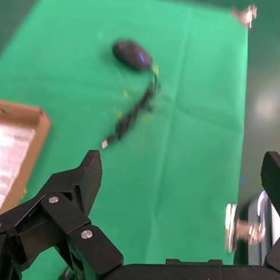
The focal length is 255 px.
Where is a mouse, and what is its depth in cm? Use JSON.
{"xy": [132, 54], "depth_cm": 58.1}
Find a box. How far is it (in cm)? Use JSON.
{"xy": [39, 125], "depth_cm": 47.2}
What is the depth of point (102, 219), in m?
0.439
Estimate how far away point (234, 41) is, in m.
0.663
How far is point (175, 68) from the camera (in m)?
0.604
